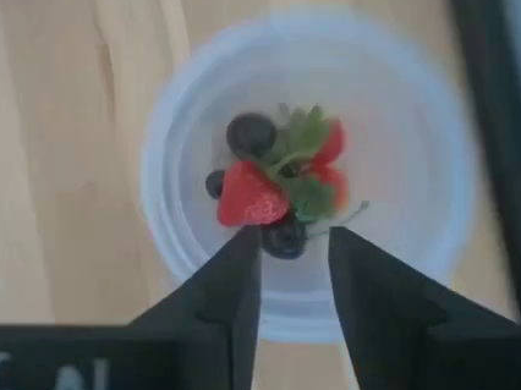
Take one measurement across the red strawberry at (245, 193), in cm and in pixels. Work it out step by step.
Actual size ~ 2.6 cm
Endpoints: (223, 193), (283, 193)
Size in the image = 283 - 223 = 60 px
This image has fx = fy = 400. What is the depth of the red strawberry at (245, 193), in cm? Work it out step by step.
Depth = focal length * actual size / size in the image = 400 * 2.6 / 60 = 17.3 cm
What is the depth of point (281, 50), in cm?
13.6
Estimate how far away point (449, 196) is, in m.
0.128
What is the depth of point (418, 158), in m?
0.141
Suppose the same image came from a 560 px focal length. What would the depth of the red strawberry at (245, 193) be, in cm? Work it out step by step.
Depth = focal length * actual size / size in the image = 560 * 2.6 / 60 = 24.3 cm
